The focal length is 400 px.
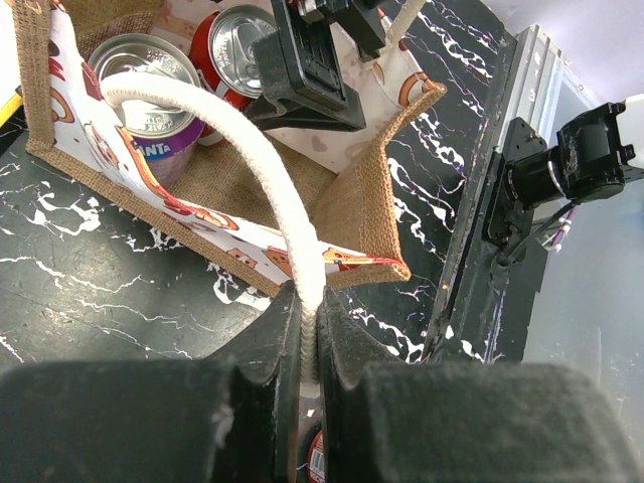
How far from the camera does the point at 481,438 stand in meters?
0.030

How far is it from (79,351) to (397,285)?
0.275m

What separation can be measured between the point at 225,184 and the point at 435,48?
341 mm

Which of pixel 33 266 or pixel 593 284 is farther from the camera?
pixel 593 284

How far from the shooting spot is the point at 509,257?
0.468 m

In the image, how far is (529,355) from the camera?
1.530 feet

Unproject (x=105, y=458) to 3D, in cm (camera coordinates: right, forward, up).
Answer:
(-1.6, 2.9, -1.6)

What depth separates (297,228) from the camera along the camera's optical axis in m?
0.106

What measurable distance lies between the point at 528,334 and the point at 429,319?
6.29 inches

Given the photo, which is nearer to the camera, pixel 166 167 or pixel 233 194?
pixel 166 167

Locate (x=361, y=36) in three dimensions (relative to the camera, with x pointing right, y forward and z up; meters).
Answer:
(0.022, 0.183, 0.097)

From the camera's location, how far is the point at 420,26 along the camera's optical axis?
486 millimetres

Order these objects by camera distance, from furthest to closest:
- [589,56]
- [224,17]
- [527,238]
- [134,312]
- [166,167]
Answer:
[589,56], [527,238], [134,312], [166,167], [224,17]

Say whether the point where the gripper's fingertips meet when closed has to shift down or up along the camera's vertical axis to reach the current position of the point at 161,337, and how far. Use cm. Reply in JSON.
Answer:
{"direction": "down", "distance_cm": 4.9}

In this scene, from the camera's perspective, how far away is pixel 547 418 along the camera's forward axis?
0.101 ft

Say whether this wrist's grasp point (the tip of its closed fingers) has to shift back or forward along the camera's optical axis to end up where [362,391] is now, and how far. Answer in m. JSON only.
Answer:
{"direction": "back", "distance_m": 0.116}

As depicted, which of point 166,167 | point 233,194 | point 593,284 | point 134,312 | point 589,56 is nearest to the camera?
point 166,167

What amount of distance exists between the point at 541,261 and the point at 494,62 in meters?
0.282

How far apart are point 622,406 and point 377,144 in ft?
1.877

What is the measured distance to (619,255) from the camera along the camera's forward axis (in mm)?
609

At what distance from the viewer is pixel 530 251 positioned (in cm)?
50.2

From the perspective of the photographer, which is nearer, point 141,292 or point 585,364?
point 141,292

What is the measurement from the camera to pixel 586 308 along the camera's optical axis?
1.772 feet

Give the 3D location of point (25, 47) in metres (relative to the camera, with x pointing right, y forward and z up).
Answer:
(-0.119, 0.160, 0.080)

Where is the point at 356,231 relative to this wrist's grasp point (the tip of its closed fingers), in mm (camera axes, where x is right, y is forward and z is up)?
(27, 87, 26)

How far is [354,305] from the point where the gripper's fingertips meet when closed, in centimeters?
22.3

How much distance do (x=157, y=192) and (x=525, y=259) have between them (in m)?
0.464
